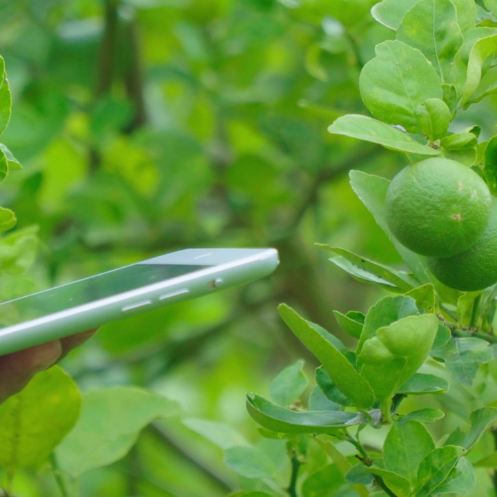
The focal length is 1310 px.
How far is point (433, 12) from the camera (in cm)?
59.4
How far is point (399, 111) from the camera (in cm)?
57.4
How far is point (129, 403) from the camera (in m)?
0.789
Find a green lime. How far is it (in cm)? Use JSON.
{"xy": [437, 207], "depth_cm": 54.7}
